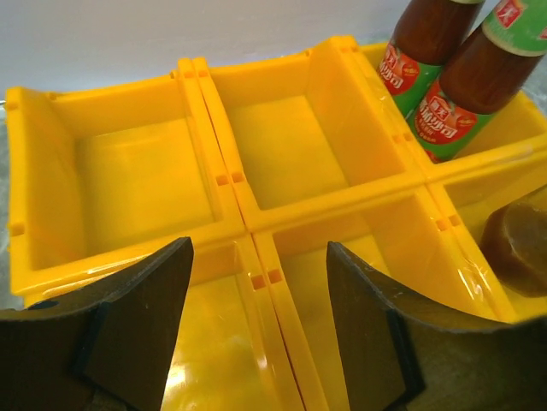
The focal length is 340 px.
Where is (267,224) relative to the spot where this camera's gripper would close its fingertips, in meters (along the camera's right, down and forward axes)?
(0.003, -0.008, 0.041)

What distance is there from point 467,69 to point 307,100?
0.15m

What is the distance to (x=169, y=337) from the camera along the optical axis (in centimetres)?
11.9

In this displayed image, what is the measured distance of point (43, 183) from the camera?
0.677ft

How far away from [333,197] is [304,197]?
8.6 cm

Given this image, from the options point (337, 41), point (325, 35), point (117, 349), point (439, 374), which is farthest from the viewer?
point (325, 35)

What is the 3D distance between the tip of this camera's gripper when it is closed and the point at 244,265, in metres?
0.04

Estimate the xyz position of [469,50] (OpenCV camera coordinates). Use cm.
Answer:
(12.9, -10.3, 21.6)

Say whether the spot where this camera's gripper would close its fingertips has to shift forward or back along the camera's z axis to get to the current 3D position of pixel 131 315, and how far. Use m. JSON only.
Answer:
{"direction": "back", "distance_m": 0.062}

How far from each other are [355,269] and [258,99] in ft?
0.82

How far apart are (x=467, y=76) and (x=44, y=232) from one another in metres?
0.28

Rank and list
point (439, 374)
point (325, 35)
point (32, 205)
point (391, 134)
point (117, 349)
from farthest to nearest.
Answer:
point (325, 35) > point (391, 134) > point (32, 205) > point (117, 349) > point (439, 374)

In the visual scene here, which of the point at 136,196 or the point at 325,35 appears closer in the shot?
the point at 136,196

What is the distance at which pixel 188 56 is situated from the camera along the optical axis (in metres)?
0.33

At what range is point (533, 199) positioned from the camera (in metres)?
0.26

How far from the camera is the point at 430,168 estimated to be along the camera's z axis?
0.22m

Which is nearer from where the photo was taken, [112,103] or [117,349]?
[117,349]

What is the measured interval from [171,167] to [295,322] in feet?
0.57

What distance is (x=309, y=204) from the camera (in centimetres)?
19.8

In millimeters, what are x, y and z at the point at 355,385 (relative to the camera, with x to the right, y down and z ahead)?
(24, 52, 97)

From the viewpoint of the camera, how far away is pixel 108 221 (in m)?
0.26

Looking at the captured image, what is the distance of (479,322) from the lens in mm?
65

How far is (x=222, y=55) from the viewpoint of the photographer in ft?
1.13

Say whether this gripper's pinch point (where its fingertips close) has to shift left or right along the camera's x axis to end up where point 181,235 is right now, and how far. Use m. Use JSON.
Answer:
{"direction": "left", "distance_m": 0.043}

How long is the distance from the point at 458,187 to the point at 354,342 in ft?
0.60

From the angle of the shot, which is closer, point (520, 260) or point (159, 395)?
point (159, 395)

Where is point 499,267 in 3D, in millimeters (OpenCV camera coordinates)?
(172, 45, 251)
